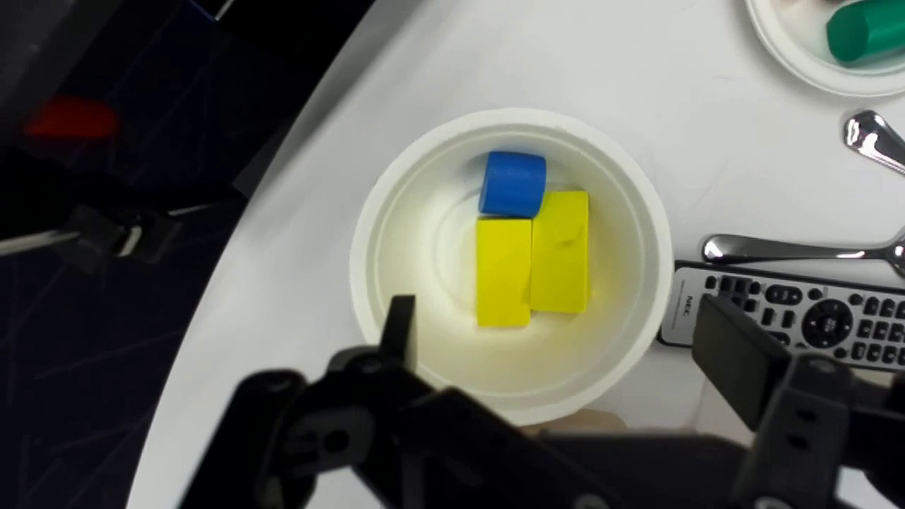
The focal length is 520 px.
From the look of it, the white bowl at x=418, y=240 is 29.1 cm from the camera.
The breadth of the blue cylinder at x=514, y=183 is about 3.1 cm.
The blue cylinder at x=514, y=183 sits 26.4 cm from the camera.
